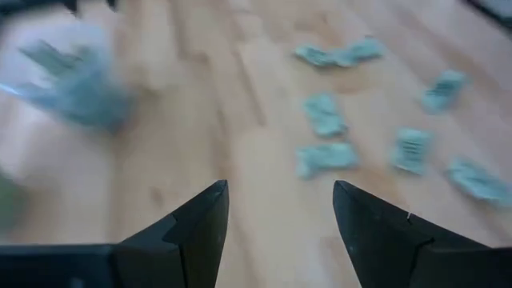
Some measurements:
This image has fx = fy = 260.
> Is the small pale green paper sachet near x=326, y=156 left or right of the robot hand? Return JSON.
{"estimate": "right"}
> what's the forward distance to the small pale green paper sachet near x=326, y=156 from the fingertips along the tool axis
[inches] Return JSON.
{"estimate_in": 5.2}
